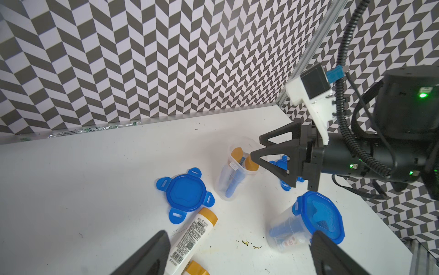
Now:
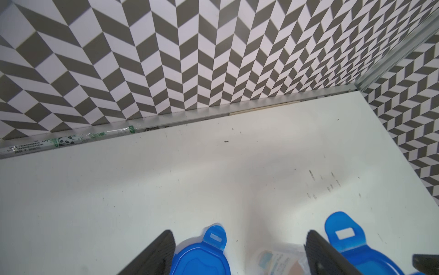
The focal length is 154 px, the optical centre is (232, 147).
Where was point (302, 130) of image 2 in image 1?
[243, 124]
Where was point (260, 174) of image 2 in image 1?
[218, 145]
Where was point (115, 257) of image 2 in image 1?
[134, 184]
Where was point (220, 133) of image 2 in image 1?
[192, 126]
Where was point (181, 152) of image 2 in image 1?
[168, 135]
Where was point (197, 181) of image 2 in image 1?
[180, 149]
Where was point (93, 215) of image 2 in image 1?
[117, 164]
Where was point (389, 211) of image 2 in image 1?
hidden
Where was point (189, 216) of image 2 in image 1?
[177, 164]
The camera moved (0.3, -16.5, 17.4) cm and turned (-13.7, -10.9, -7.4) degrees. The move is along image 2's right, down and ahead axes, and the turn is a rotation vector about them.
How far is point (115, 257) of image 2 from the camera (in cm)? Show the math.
In image 1: (134, 184)
Lens distortion: small, but non-square pixels can throw off triangulation
Estimated depth ≈ 19.6 cm
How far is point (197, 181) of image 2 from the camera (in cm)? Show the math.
In image 1: (180, 149)
Lens distortion: small
Corrected for the turn = (180, 149) rotated by (13.7, 10.9, 7.4) degrees = (213, 107)
Shift in y = 107 − 181 = -74 px
Pixels from centre = 107 − 147 = -40 px
Depth = (focal length × move down − pixels from centre × move ahead) ÷ shift = (154 × (-16.5) − (-40) × 17.4) ÷ (-74) = (-2541 − (-696)) ÷ (-74) = -1845 ÷ (-74) = 24.9 cm
